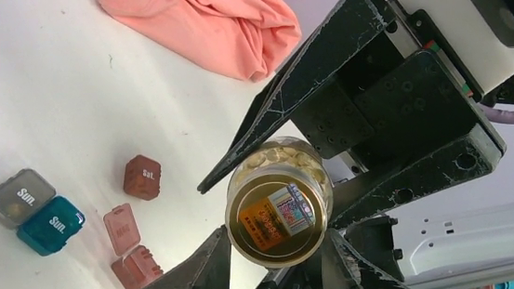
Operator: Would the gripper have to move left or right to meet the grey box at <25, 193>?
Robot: Should be left.
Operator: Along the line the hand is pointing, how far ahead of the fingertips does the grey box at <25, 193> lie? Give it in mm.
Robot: About 80 millimetres along the axis.
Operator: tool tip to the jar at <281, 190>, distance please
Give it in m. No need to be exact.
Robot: About 0.02 metres from the jar at <281, 190>.
